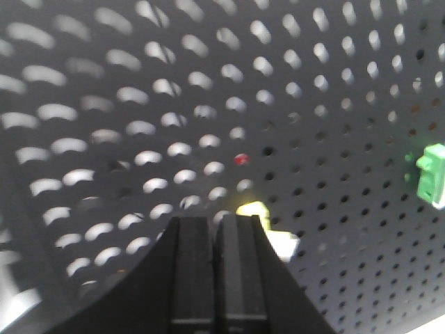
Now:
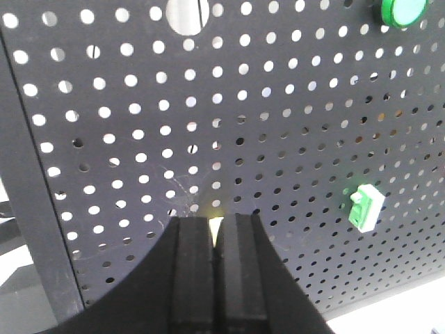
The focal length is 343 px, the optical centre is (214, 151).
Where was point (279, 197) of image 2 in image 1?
[324, 171]
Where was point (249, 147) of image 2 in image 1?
[276, 102]
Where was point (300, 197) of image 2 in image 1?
[352, 169]
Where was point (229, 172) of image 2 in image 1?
[253, 139]
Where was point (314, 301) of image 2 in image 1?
[386, 308]
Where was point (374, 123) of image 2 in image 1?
[434, 59]
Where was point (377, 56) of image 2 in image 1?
out of view
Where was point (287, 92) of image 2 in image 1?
[315, 20]
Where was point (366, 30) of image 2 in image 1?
out of view
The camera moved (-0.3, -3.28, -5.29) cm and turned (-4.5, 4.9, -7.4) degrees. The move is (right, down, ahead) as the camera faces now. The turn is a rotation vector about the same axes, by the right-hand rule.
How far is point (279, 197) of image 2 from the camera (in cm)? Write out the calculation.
In image 1: (324, 171)
Lens distortion: small
Corrected for the turn = (324, 171) rotated by (4.5, -4.9, 7.4) degrees = (291, 156)
Disparity in y = 156 - 197 = -41 px
Pixels from centre = 156 - 151 = 5 px
Depth = (focal length * move down - pixels from centre * move ahead) / disparity = (343 * (-3.28) - 5 * (-5.29)) / (-41) = (-1125.04 - (-26.45)) / (-41) = -1098.59 / (-41) = 26.8 cm
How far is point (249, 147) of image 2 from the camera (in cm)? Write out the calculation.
In image 1: (276, 102)
Lens distortion: small
Corrected for the turn = (276, 102) rotated by (4.5, -4.9, 7.4) degrees = (254, 82)
Disparity in y = 82 - 147 = -65 px
Pixels from centre = 82 - 151 = -69 px
Depth = (focal length * move down - pixels from centre * move ahead) / disparity = (343 * (-3.28) - (-69) * (-5.29)) / (-65) = (-1125.04 - 365.01) / (-65) = -1490.05 / (-65) = 22.9 cm
